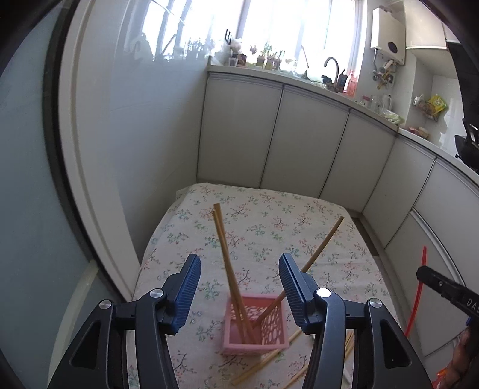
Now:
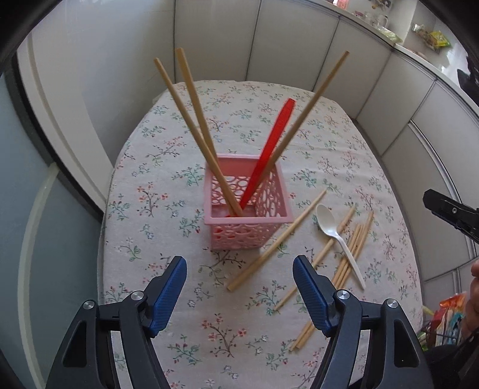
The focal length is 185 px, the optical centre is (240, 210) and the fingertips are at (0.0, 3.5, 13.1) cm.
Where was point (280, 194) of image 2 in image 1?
[281, 325]
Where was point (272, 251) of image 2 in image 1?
[271, 358]
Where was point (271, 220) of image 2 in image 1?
[272, 347]
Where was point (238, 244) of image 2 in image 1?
[244, 353]
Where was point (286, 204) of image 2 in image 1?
[285, 333]
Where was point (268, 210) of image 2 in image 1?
[271, 332]
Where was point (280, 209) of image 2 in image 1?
[280, 336]
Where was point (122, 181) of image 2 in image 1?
[147, 282]
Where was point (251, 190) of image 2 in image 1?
[260, 318]
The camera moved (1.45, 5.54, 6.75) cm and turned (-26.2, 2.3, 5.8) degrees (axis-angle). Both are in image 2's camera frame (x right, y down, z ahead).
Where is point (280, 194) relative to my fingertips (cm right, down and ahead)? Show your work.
In image 1: (281, 325)
Lens distortion: too large to triangulate
Depth by eye ≈ 17.7 cm
Right of the camera = (x - centre x) × depth / focal length = (280 - 240) × 17.7 / 185 = 3.8 cm
Down from the camera = (y - centre y) × depth / focal length = (194 - 210) × 17.7 / 185 = -1.5 cm
From the fingertips = (right, down, depth) - fingertips = (3.8, -1.5, 17.7) - (0.0, 3.5, 13.1) = (3.8, -5.0, 4.6) cm
Would the fingertips close on that exact spot? no
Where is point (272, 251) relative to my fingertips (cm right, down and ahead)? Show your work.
In image 1: (271, 358)
Lens distortion: too large to triangulate
Depth by eye ≈ 25.0 cm
Right of the camera ≈ 4.5 cm
Down from the camera ≈ 5.8 cm
From the fingertips = (right, down, depth) - fingertips = (4.5, 5.8, 25.0) - (0.0, 3.5, 13.1) = (4.5, 2.3, 11.9) cm
Would the fingertips close on that exact spot? no
